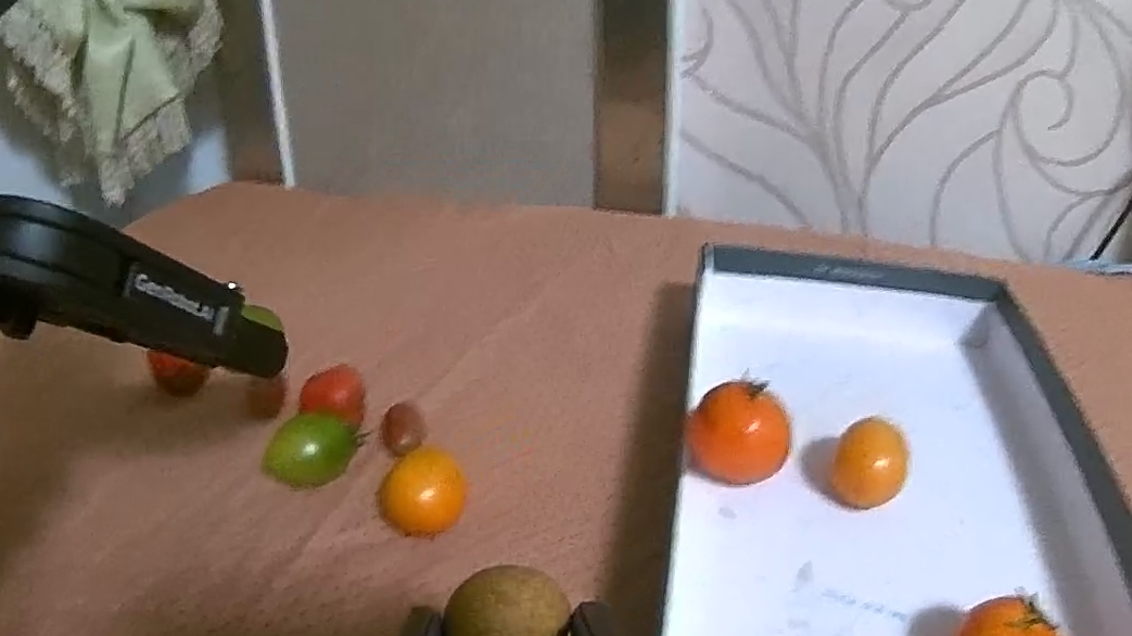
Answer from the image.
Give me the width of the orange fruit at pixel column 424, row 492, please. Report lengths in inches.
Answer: 1.2 in
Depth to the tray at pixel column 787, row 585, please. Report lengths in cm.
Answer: 26.5 cm
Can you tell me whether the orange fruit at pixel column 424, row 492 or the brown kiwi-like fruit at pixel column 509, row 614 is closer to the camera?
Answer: The brown kiwi-like fruit
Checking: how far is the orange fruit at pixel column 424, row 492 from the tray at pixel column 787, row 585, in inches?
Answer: 5.2 in
